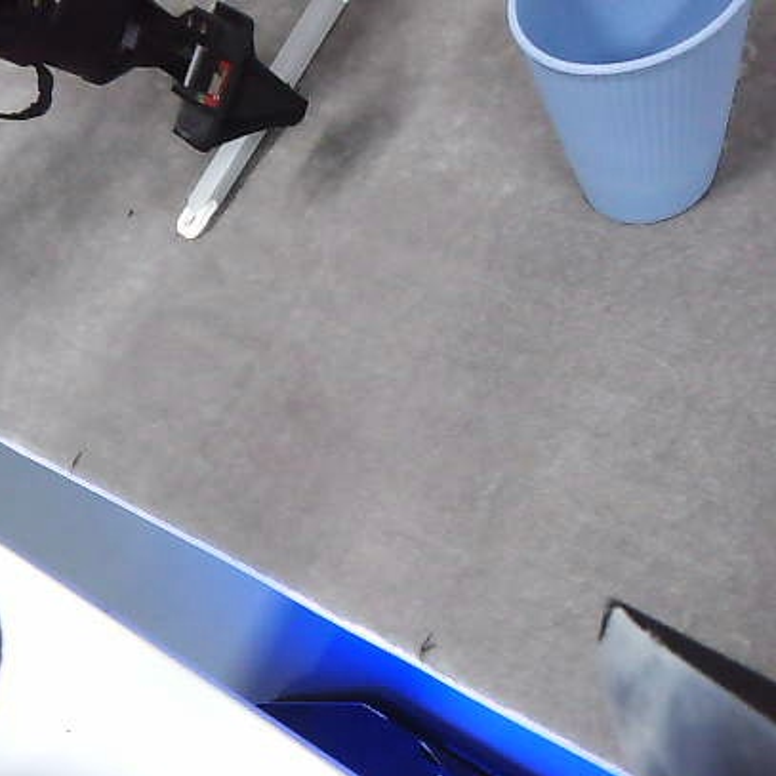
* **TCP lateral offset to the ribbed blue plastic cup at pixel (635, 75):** right by 11 centimetres
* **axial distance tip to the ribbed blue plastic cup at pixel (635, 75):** 19 centimetres
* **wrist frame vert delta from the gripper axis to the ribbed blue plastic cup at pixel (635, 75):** up by 9 centimetres
